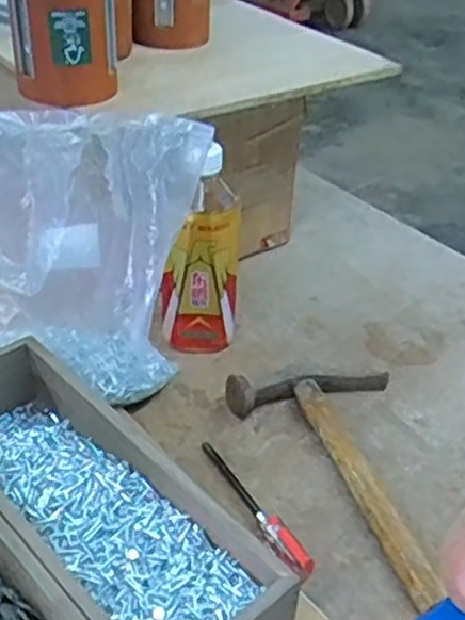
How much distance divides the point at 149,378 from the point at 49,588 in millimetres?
228

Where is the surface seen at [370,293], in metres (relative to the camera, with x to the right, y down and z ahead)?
(0.140, -0.017, 0.756)

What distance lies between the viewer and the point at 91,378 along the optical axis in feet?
1.944

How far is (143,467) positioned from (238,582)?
9.9cm

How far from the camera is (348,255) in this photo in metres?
0.807

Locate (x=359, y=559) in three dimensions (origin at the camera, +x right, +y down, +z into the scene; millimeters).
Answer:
(87, 170, 501)

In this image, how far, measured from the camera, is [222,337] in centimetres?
66.4

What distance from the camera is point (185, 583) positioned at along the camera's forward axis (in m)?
0.428

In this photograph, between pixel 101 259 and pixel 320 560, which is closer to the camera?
pixel 320 560

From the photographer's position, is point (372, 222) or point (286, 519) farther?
point (372, 222)

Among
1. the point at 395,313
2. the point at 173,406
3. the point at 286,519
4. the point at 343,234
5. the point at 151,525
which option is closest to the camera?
the point at 151,525

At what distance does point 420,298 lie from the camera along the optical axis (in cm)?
75.7

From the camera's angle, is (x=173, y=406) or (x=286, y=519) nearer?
(x=286, y=519)

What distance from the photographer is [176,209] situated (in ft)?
1.807

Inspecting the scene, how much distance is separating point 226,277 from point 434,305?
239mm

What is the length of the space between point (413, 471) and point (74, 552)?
0.265m

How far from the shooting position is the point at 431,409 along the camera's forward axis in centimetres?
62.5

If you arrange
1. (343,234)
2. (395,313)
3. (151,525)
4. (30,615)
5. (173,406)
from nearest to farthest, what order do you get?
(30,615) < (151,525) < (173,406) < (395,313) < (343,234)

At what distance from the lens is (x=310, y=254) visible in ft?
2.660

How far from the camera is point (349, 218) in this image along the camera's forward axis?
867 millimetres

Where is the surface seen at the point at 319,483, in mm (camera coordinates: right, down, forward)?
(65, 130, 556)

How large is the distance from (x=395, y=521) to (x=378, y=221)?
17.48 inches

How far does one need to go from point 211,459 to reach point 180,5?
0.413m
